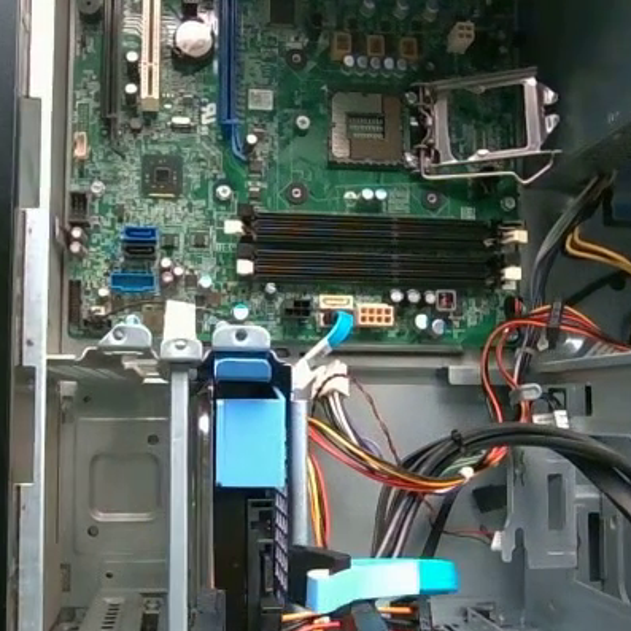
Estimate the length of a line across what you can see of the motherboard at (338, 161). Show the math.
Real size ≈ 24.2 cm
Endpoints: (66, 154), (511, 166)
Size in the image = sqrt((511 - 66)^2 + (166 - 154)^2) = 445 px
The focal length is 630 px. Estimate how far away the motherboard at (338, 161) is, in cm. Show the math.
Distance = focal length * real size / size in the image = 630 * 24.2 / 445 = 34.3 cm
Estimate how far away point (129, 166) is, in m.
0.338
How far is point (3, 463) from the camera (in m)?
0.167
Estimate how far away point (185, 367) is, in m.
0.193
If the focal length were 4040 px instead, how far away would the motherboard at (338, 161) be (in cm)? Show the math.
Distance = focal length * real size / size in the image = 4040 * 24.2 / 445 = 219.7 cm
